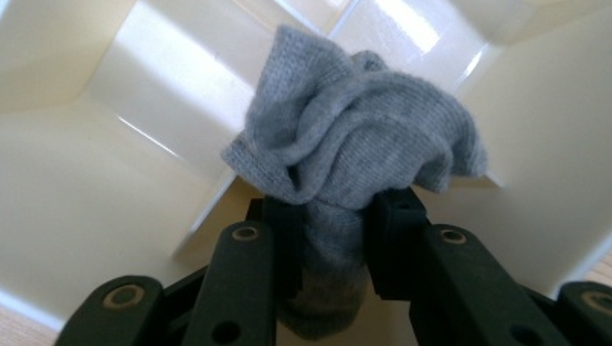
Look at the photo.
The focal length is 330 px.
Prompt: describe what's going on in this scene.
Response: a black two-fingered gripper is pinching a crumpled grey knitted item that looks like a sock. below it is a glossy cream-coloured container with dividers inside, and a bit of light wood-look surface shows at the bottom corners.

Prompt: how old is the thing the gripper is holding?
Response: can't tell from the photo

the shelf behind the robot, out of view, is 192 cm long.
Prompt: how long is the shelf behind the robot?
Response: 192 cm

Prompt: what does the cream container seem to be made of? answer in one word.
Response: plastic

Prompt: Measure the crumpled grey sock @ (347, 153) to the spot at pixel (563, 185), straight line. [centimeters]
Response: That's roughly 4.6 centimetres.

